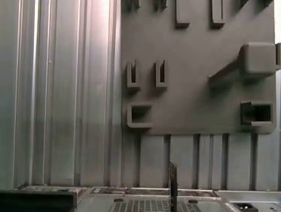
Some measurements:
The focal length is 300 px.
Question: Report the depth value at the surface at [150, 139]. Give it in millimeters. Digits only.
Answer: 399

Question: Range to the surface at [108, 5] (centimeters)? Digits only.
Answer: 41.2

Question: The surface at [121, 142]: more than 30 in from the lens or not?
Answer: No

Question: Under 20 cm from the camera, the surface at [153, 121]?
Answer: No

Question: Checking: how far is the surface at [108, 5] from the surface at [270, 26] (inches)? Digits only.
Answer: 8.7

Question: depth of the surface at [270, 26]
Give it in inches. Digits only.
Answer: 15.8

